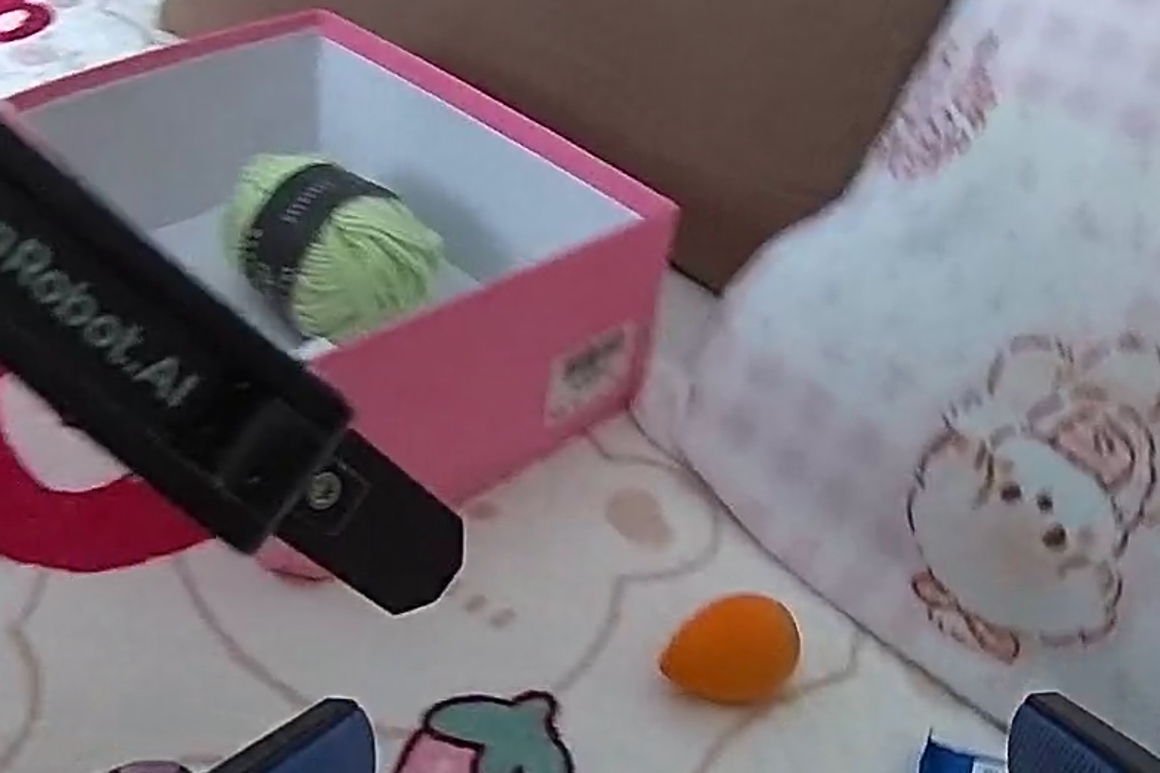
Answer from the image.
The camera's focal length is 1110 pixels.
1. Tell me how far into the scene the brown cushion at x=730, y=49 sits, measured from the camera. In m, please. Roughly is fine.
It's roughly 0.54 metres from the lens.
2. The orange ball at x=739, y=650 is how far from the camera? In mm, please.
395 millimetres or so.
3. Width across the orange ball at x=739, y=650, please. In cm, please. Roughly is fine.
Roughly 5 centimetres.
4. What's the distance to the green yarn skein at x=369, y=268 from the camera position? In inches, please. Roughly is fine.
The green yarn skein at x=369, y=268 sits about 19 inches away.
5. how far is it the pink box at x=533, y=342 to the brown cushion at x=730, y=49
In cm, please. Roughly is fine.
21 centimetres
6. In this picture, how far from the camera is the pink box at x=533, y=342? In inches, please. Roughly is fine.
Maybe 17 inches.
